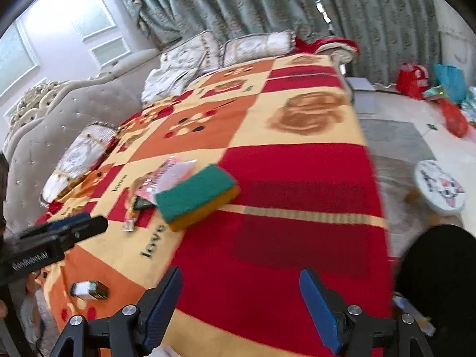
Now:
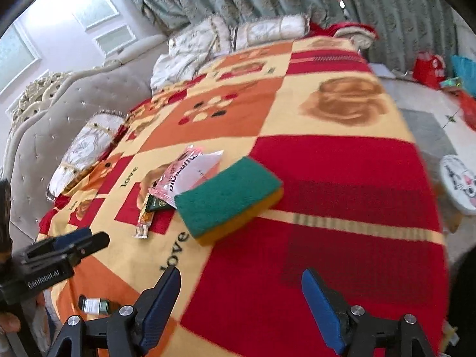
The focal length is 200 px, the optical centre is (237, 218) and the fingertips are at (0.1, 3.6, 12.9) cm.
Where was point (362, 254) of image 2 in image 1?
[303, 236]
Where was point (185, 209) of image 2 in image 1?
[162, 203]
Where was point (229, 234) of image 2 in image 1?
[196, 222]
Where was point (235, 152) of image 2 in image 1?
[206, 160]
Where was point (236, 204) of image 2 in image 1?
[200, 198]
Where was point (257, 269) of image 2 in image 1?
[216, 249]
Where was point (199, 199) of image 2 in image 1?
[173, 195]
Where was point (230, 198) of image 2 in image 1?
[196, 194]
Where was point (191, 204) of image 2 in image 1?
[167, 199]
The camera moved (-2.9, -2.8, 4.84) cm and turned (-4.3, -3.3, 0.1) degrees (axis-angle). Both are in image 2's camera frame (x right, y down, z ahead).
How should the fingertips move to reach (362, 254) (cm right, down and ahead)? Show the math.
In image 1: (303, 236)
Lens distortion: too large to triangulate
Estimated depth ≈ 14.3 cm
Right of the camera ≈ 10.5 cm
Down from the camera ≈ 3.0 cm
From the fingertips = (right, down, depth) - fingertips = (10.5, 3.0, 14.3) - (0.1, 3.6, 12.9) = (10.4, -0.6, 1.4) cm
Between the fingers? no
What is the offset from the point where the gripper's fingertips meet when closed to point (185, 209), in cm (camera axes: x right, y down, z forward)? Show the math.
In image 1: (162, 203)
Lens distortion: small
Corrected for the turn = (162, 203) rotated by (4.3, 3.3, -0.1) degrees = (174, 188)
Parallax in y = 188 - 209 = -21 px
Pixels from centre = 188 - 218 = -30 px
Depth = (focal length * move down - pixels from centre * move ahead) / parallax = (200 * (-2.8) - (-30) * 4.84) / (-21) = (-560 - (-145.2)) / (-21) = -414.8 / (-21) = 19.8 cm
Right of the camera ≈ -5.3 cm
Down from the camera ≈ -0.9 cm
From the fingertips = (right, down, depth) - fingertips = (-5.3, -0.9, 19.8) - (0.1, 3.6, 12.9) = (-5.4, -4.5, 6.9) cm
Between the fingers? no
